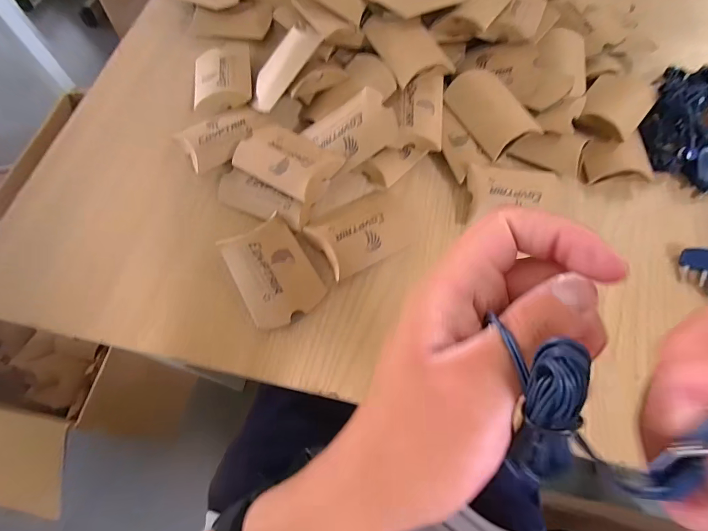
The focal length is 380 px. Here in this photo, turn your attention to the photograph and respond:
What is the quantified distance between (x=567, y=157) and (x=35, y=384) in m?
0.959

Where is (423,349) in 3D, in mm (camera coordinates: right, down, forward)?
(23, 28, 126)

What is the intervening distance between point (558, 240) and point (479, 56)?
1.012 feet

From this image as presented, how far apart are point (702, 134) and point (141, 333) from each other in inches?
20.74

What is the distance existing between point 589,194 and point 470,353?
30.5 centimetres

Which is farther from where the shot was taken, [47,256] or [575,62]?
[575,62]

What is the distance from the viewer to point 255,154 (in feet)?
1.070

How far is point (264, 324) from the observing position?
0.944ft

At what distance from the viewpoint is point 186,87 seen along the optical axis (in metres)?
0.384

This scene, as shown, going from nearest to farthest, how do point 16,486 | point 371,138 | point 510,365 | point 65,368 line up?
point 510,365
point 371,138
point 65,368
point 16,486

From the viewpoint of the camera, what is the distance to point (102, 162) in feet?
1.143

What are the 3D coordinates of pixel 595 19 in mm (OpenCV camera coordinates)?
(251, -256, 394)

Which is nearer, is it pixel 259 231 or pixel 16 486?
pixel 259 231

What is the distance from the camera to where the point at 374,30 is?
0.352 meters

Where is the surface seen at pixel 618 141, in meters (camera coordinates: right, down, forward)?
(0.244, -0.114, 0.349)

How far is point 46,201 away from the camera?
13.16 inches

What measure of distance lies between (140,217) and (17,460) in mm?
1156

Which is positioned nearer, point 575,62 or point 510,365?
point 510,365

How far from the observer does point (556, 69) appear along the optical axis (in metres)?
0.355

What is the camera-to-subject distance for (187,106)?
369 mm

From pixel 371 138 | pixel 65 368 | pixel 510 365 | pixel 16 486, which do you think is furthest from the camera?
pixel 16 486

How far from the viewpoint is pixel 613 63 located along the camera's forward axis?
40.1 cm

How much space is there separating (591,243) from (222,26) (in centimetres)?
42.4
